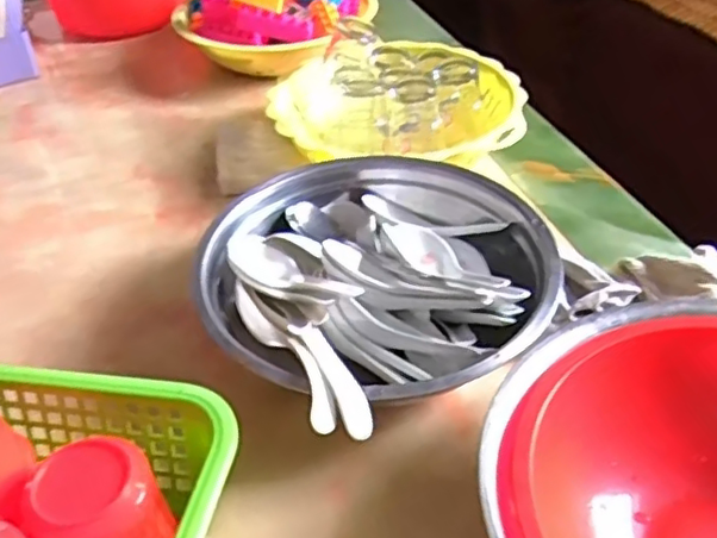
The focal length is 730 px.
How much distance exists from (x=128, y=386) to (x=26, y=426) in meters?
0.079

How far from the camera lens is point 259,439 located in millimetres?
489

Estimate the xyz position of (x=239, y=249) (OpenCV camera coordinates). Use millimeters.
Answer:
(-93, -15, 572)

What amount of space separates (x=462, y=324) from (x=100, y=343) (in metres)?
0.287

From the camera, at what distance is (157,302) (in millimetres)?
613

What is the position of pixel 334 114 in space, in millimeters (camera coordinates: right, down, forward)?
(-25, -161, 762)

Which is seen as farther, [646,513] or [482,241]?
[482,241]

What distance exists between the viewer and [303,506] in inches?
17.91

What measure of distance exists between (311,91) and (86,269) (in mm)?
292

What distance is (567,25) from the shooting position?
4.038ft

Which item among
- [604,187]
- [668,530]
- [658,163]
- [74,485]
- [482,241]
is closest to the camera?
[74,485]

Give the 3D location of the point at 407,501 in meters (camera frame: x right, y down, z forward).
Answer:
(0.030, 0.143, 0.449)

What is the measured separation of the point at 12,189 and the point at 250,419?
1.345ft

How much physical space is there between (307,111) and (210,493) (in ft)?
1.583

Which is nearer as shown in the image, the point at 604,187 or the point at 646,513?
the point at 646,513

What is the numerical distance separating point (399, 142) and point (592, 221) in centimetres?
19.4

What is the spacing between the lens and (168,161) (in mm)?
771

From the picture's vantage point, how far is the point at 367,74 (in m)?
0.731

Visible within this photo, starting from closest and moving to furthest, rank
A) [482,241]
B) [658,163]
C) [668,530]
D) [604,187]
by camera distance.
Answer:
[668,530] < [482,241] < [604,187] < [658,163]

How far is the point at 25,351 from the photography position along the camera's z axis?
57.3 cm

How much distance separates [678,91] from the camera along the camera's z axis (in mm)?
1054

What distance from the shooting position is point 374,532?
0.437 meters

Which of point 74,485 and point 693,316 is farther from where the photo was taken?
point 693,316
